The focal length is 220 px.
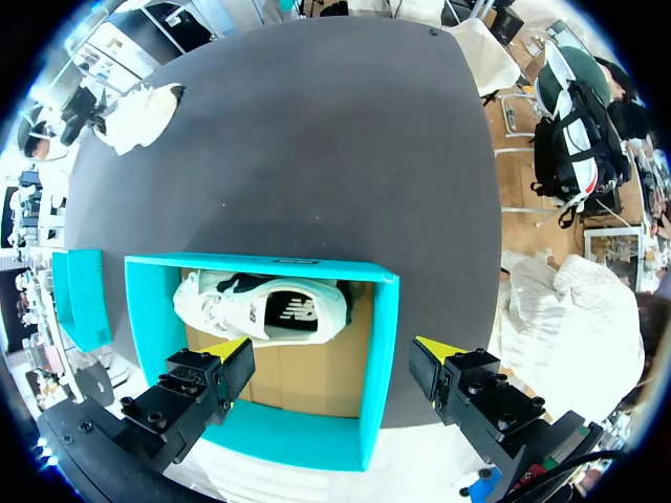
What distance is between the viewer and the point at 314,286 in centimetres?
25.3

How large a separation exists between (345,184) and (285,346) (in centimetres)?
27.9

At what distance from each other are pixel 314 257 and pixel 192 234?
0.240 meters

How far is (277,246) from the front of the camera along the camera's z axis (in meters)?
0.343

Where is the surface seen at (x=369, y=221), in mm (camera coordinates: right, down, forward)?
(55, -54, 332)

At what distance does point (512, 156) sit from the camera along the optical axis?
3.228 ft

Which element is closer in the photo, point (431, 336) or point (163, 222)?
point (431, 336)

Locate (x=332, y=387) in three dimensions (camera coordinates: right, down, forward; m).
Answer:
(-0.001, 0.227, 0.340)

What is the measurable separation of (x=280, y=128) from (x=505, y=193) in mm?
1329

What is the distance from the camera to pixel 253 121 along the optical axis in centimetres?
34.0

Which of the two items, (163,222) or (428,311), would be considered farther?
(163,222)

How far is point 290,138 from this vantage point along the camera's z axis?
0.336 m

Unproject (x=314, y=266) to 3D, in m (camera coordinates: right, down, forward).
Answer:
(-0.020, 0.010, 0.224)

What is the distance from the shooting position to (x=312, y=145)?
334 millimetres

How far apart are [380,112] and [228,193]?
0.993ft

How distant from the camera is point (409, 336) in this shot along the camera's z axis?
33.3 centimetres

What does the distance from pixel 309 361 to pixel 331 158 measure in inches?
13.16

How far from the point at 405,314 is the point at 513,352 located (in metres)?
0.517

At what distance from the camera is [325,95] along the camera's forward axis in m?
0.329

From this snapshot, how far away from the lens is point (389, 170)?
1.073 feet
